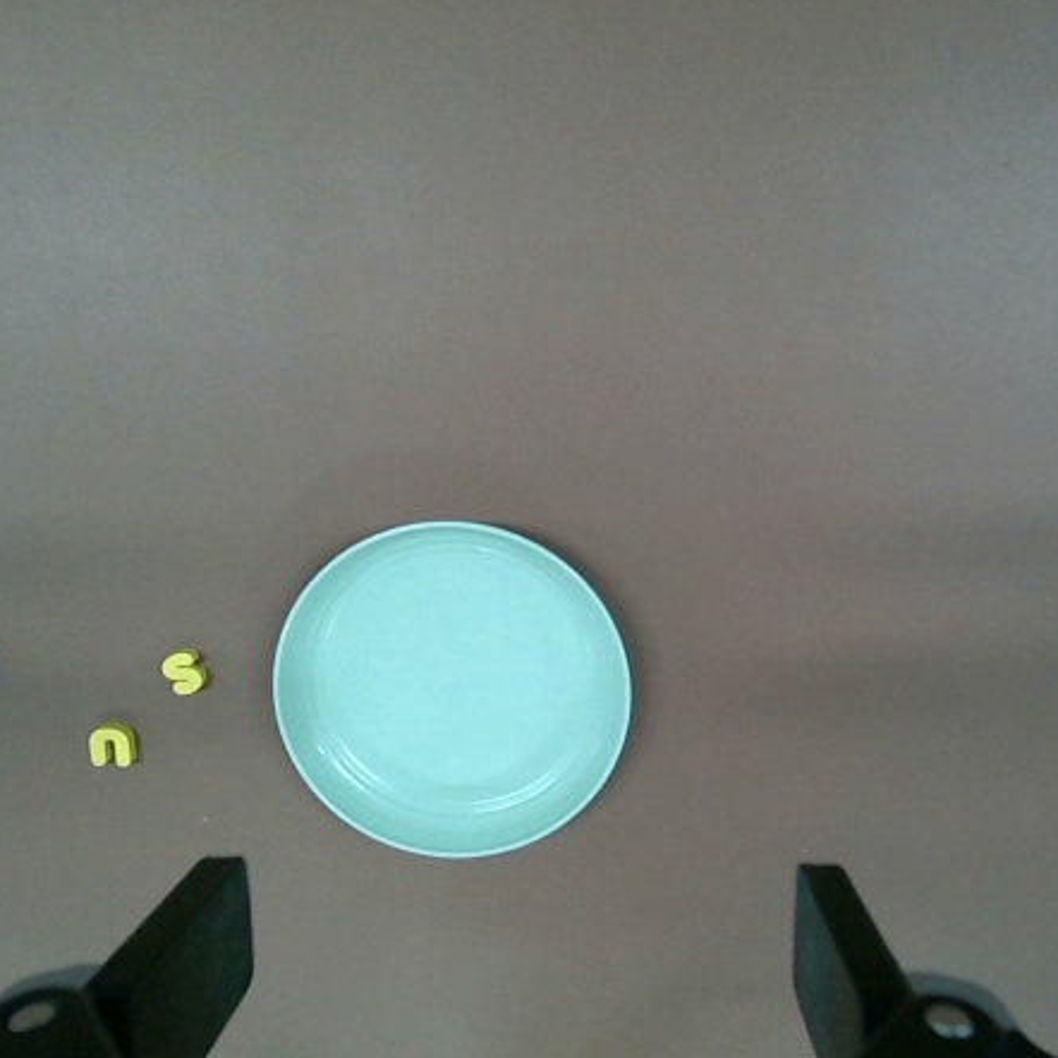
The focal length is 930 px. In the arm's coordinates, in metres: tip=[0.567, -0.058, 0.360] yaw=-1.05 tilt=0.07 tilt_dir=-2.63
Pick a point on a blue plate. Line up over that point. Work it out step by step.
Blue plate: at (451, 669)
Going straight down, the gripper lands at: (566, 531)
Offset right in the picture ≈ -0.067 m
Offset up in the picture ≈ -0.079 m
Picture right, in the arm's axes = (cos(yaw), sin(yaw)) = (cos(-1.05), sin(-1.05)) = (0.498, -0.867)
Picture up, in the arm's axes = (-sin(yaw), cos(yaw)) = (0.867, 0.498)
Move = offset right · picture right + offset up · picture up = -0.067 · (0.498, -0.867) + (-0.079) · (0.867, 0.498) = (-0.102, 0.019) m
Target = tip + move = (0.567, -0.058) + (-0.102, 0.019) = (0.465, -0.039) m
Length of the move = √((-0.102)² + 0.019²) = 0.104 m
Already lined up (within 0.02 m)? 0.104 ≥ 0.02, so no
